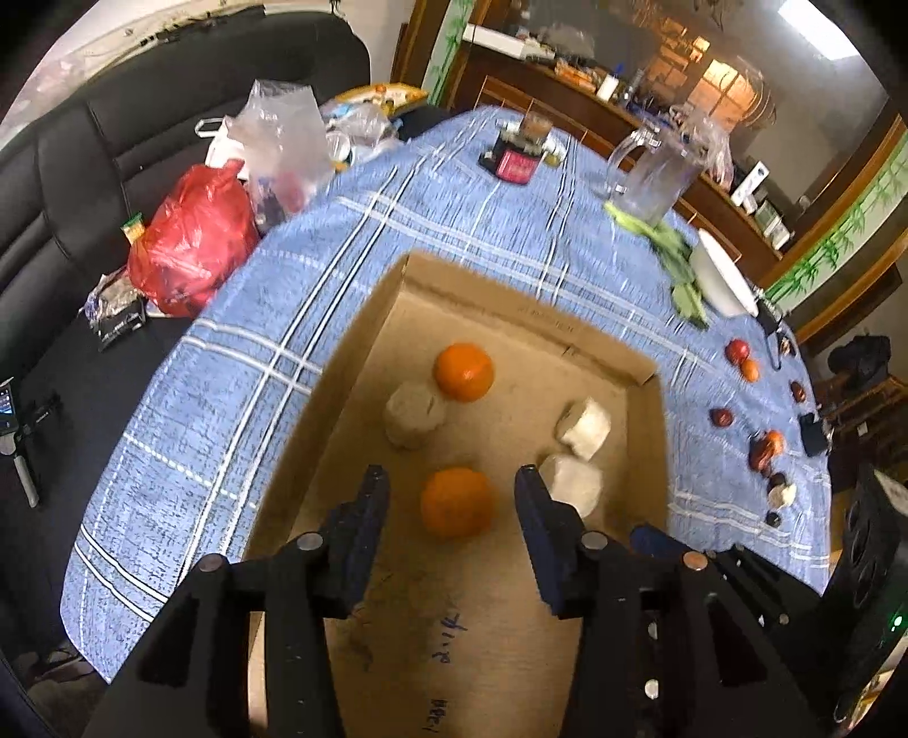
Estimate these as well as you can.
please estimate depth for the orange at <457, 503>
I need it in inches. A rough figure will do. It's 5 inches away.
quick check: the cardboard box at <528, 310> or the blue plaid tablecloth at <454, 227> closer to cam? The cardboard box is in front.
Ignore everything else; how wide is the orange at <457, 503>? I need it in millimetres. It measures about 33 millimetres.
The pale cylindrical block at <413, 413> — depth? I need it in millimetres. About 160 millimetres from the camera.
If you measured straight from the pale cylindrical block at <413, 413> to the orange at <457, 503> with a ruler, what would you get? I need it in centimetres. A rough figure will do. Around 5 centimetres, point to point.
